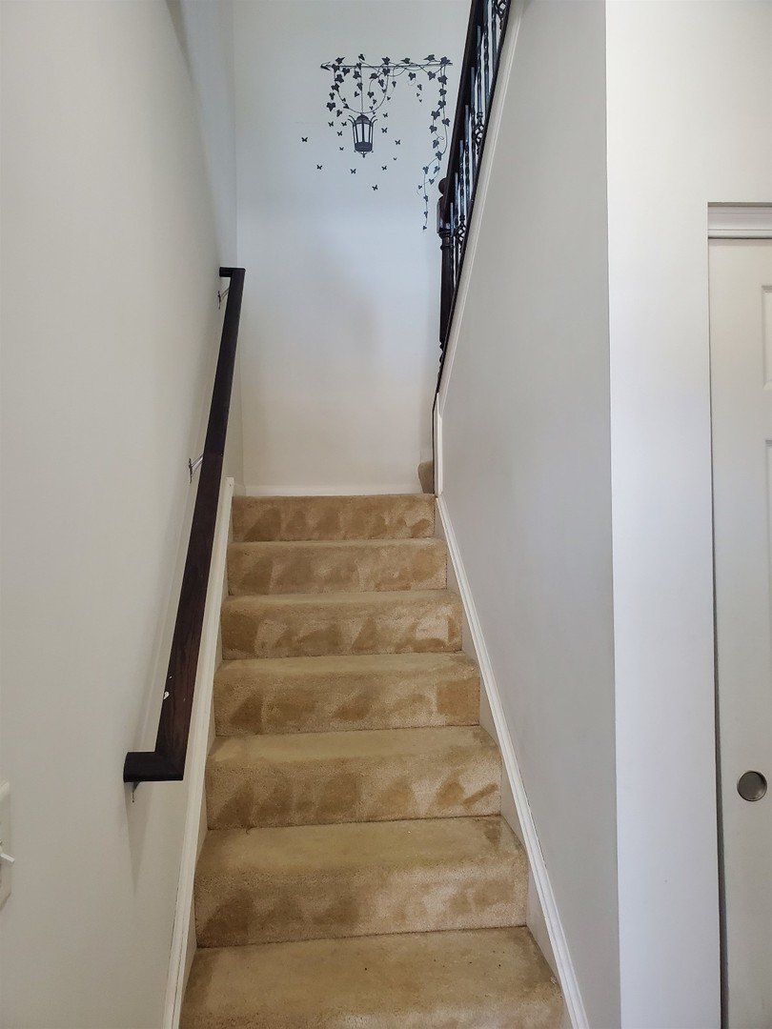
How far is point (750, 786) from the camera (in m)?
1.501
